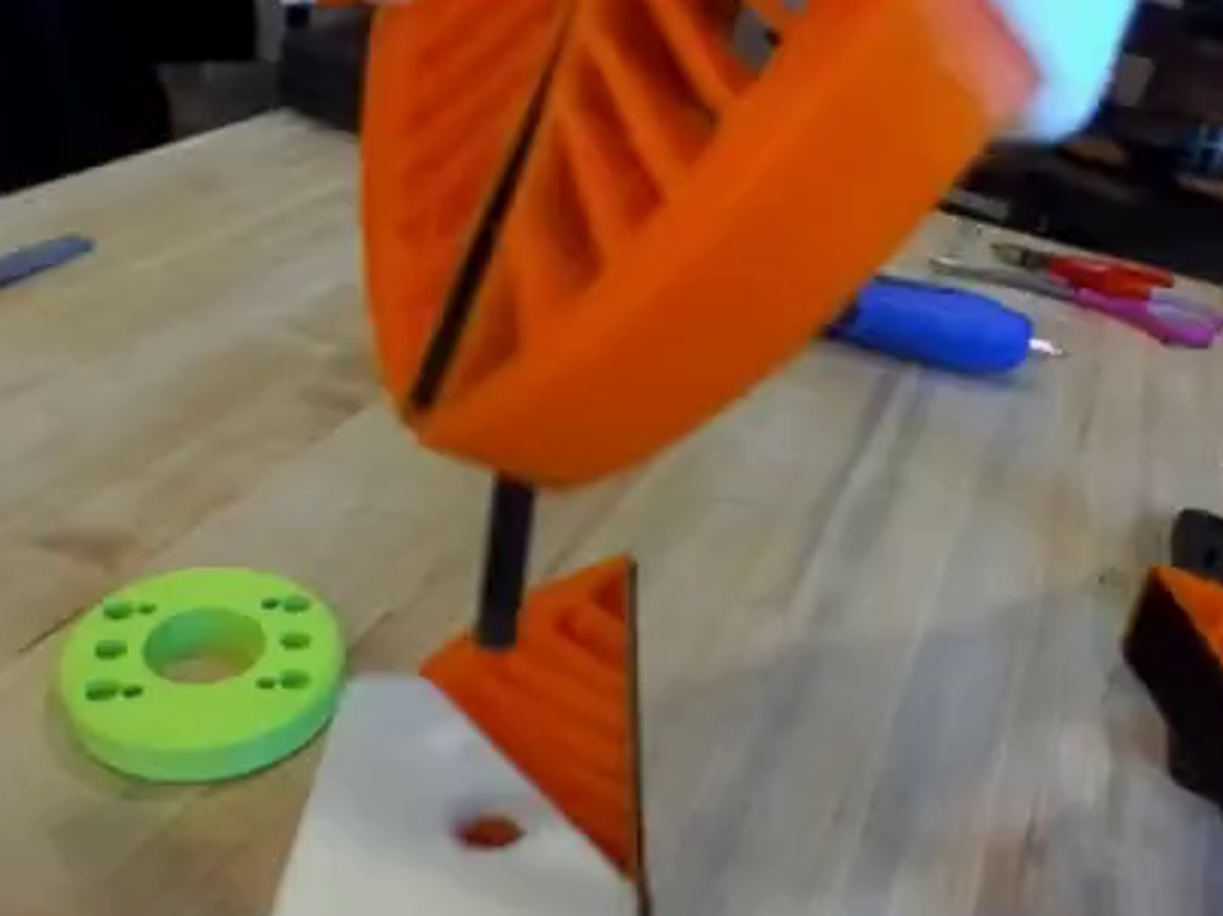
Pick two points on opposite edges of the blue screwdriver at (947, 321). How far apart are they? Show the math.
Actual size ≈ 4.7 cm
Opposite edges: (937, 368), (955, 288)
Size in pixels = √((955 − 937)² + (368 − 288)²) = 82 px
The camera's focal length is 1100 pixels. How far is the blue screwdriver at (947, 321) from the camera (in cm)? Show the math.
Depth = focal length × actual size / size in pixels = 1100 × 4.7 / 82 = 63.0 cm
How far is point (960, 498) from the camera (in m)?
0.548
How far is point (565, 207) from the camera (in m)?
0.099
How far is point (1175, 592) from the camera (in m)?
0.155
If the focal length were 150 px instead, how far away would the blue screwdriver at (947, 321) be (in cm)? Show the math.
Depth = focal length × actual size / size in pixels = 150 × 4.7 / 82 = 8.6 cm
